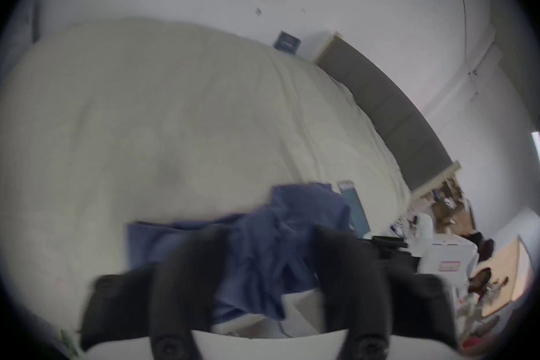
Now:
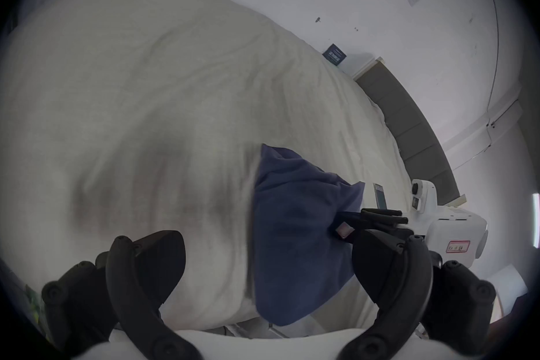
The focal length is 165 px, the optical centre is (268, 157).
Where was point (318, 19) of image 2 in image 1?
[258, 11]
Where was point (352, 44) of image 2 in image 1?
[303, 26]
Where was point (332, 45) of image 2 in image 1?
[282, 33]
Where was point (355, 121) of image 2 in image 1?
[309, 115]
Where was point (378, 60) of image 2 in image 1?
[335, 35]
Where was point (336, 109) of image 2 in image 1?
[279, 112]
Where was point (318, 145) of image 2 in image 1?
[244, 171]
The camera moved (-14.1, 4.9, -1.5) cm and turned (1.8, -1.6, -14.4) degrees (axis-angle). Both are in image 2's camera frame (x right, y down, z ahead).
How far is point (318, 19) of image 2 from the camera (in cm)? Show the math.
Same point in image 1: (258, 11)
Lens distortion: too large to triangulate
Depth by eye ≈ 81.3 cm
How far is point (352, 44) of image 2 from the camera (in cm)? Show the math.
Same point in image 1: (303, 26)
Lens distortion: too large to triangulate
Depth by eye ≈ 96.6 cm
